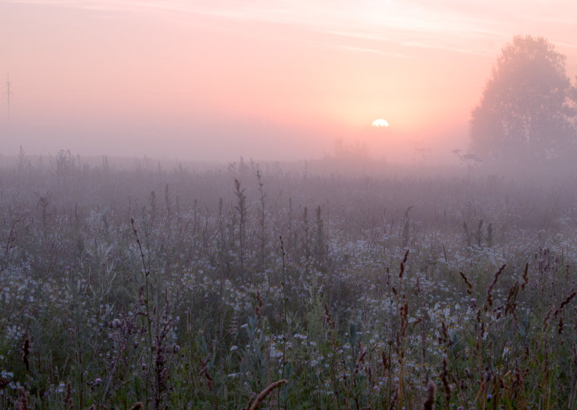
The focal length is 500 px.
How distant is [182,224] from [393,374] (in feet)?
23.9

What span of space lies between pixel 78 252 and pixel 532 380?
5638 mm

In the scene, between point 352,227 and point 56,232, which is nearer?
point 56,232

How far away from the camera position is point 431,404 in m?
1.10

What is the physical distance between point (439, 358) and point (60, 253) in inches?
222

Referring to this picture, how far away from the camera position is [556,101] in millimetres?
37549

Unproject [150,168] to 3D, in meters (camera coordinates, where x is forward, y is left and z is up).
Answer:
(23.62, 6.60, 1.76)

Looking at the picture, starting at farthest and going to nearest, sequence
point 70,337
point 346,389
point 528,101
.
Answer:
point 528,101, point 70,337, point 346,389

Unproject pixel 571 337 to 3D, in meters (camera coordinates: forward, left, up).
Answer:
(4.25, -2.35, -1.11)

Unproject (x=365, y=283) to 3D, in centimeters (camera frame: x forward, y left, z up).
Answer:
(644, -99, -101)

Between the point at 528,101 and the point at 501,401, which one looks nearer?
the point at 501,401

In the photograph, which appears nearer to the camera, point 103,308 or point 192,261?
point 103,308

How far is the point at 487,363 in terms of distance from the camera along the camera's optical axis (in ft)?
10.5

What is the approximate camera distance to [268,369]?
7.56ft

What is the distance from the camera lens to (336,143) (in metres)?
30.7

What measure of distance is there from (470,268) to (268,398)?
5553 millimetres

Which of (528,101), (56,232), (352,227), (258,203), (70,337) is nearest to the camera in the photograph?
(70,337)

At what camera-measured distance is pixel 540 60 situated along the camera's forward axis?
3730 cm

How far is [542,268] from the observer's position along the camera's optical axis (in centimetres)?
375

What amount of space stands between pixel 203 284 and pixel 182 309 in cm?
57

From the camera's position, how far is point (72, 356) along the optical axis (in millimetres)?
3792

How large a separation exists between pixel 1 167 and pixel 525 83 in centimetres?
3467

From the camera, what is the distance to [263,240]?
23.9 ft
